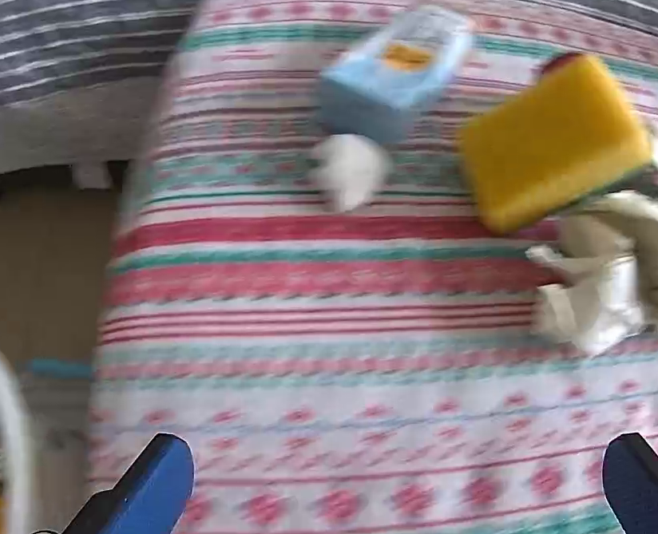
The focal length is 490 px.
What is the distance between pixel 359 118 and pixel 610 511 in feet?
0.78

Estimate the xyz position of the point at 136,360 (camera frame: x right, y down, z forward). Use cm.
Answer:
(-9.2, 4.2, 21.6)

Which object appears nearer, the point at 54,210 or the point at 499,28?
the point at 499,28

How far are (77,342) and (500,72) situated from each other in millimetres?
570

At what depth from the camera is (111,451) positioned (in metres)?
0.20

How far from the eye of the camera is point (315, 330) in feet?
0.73

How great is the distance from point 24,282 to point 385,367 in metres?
0.63

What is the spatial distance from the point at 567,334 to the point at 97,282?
0.60m

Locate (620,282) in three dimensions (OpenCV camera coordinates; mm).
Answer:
(133, 6, 197)

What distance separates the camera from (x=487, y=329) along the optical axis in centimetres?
22.5

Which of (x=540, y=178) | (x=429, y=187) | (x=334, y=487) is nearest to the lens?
(x=334, y=487)

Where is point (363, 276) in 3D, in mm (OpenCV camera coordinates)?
(17, 5, 237)

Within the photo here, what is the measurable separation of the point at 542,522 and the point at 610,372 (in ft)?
0.28

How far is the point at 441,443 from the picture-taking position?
19.7 cm

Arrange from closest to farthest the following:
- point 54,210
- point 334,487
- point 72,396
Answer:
point 334,487, point 72,396, point 54,210

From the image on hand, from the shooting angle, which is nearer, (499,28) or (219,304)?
(219,304)

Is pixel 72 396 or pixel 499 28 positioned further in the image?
pixel 72 396

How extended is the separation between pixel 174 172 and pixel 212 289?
8.2 cm

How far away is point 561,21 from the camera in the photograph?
0.35m

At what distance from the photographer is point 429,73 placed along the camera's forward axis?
0.863ft

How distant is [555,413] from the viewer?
0.20 m

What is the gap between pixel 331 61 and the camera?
1.047 feet

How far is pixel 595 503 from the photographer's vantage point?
180 millimetres
